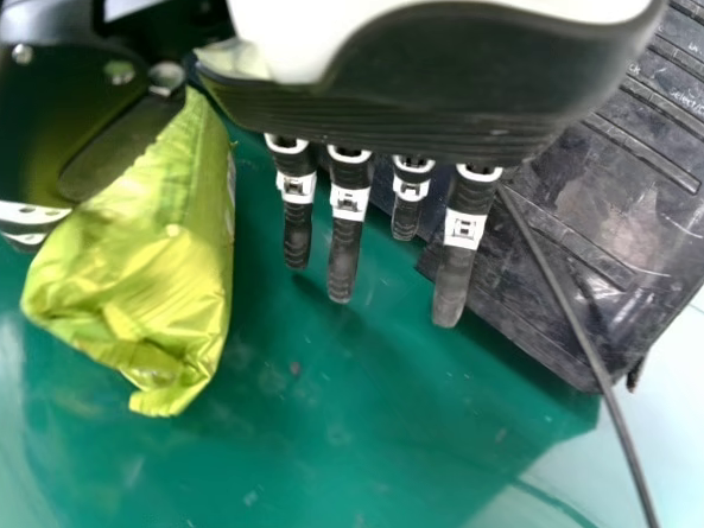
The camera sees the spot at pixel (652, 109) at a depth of 124 millimetres.
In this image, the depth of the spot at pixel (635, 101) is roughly 126 millimetres.
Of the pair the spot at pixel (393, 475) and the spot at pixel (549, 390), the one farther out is the spot at pixel (549, 390).
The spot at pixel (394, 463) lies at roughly 128 millimetres from the camera.
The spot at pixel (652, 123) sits 125 millimetres from the camera.
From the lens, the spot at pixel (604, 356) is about 157 millimetres away.
